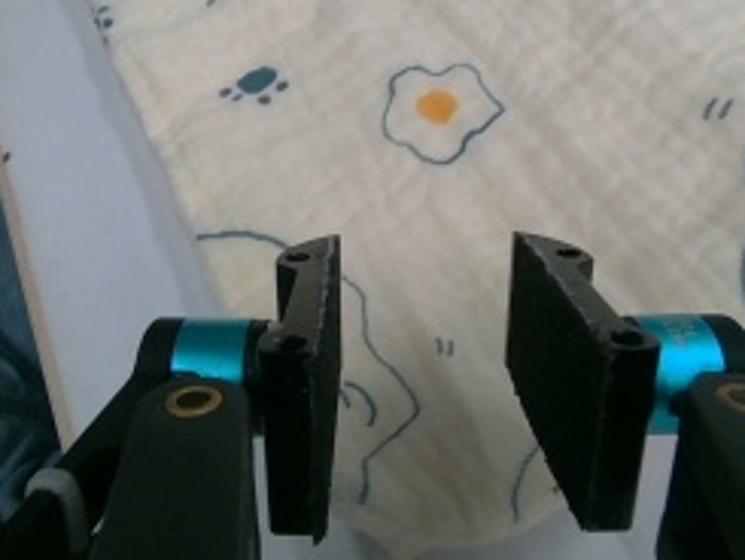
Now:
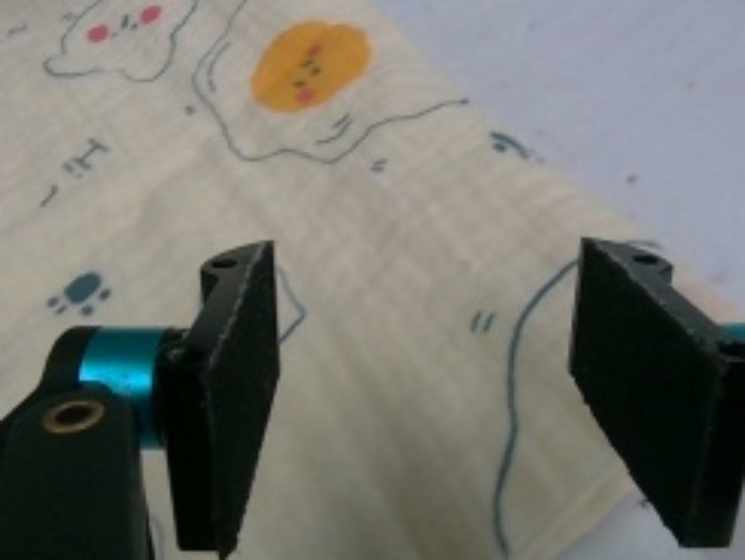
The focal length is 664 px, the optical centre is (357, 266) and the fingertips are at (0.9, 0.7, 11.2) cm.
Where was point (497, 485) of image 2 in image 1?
[743, 259]
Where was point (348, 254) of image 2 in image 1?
[552, 51]
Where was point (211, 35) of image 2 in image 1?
out of view
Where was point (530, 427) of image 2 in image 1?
out of view
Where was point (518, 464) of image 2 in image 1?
out of view
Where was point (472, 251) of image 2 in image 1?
[703, 43]
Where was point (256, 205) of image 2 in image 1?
[444, 8]
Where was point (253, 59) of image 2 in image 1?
out of view
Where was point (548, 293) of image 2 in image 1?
out of view
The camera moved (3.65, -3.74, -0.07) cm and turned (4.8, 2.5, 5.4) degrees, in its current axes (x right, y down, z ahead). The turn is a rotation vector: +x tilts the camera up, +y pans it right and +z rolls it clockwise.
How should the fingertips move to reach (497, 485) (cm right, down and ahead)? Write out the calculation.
Same point in image 1: (743, 259)
Lens distortion: small
With the camera's turn undone = (743, 259) rotated by (-4.8, -2.5, -5.4) degrees = (706, 280)
Shift in x = 706 - 497 = 209 px
Pixels from centre = 706 - 357 = 349 px
Depth = (focal length × move right - pixels from centre × move ahead) / shift = (664 × 3.65 - 349 × (-0.07)) / 209 = (2423.6 - (-24.43)) / 209 = 2448.03 / 209 = 11.7 cm
Right of the camera = (x - centre x) × depth / focal length = (497 - 357) × 11.7 / 664 = 2.5 cm
Down from the camera = (y - centre y) × depth / focal length = (485 - 266) × 11.7 / 664 = 3.9 cm
From the fingertips = (right, down, depth) - fingertips = (2.5, 3.9, 11.7) - (0.9, 0.7, 11.2) = (1.6, 3.2, 0.5) cm
Between the fingers? no
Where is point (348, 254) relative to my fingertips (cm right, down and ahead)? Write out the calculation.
Same point in image 1: (552, 51)
Lens distortion: small
With the camera's turn undone = (552, 51) rotated by (-4.8, -2.5, -5.4) degrees = (499, 98)
Shift in y = 98 - 254 = -156 px
Pixels from centre = 98 - 266 = -168 px
Depth = (focal length × move down - pixels from centre × move ahead) / shift = (664 × (-3.74) - (-168) × (-0.07)) / (-156) = (-2483.36 - 11.76) / (-156) = -2495.12 / (-156) = 16.0 cm
Right of the camera = (x - centre x) × depth / focal length = (348 - 357) × 16.0 / 664 = -0.2 cm
Down from the camera = (y - centre y) × depth / focal length = (254 - 266) × 16.0 / 664 = -0.3 cm
From the fingertips = (right, down, depth) - fingertips = (-0.2, -0.3, 16.0) - (0.9, 0.7, 11.2) = (-1.1, -1.0, 4.8) cm
Between the fingers? no
